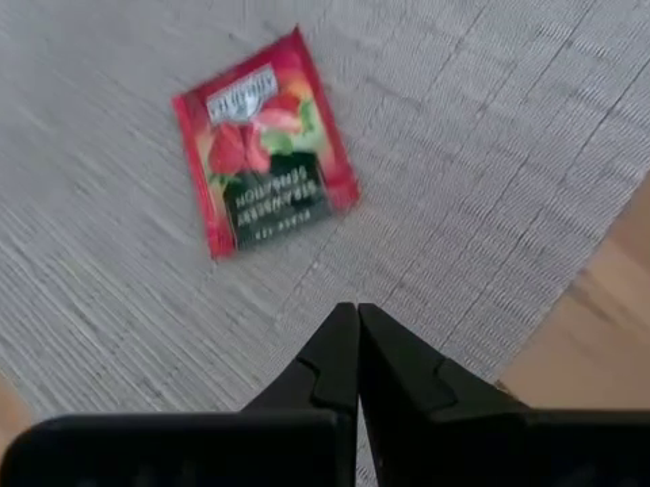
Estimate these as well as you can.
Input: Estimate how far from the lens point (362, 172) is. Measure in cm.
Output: About 16.3 cm.
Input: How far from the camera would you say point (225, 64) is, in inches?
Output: About 7.5 in.
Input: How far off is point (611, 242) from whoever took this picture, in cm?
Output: About 13.4 cm.
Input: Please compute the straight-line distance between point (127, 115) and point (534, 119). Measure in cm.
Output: About 17.5 cm.
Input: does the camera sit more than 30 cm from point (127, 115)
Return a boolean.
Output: False
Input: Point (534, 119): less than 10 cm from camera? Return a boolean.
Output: False
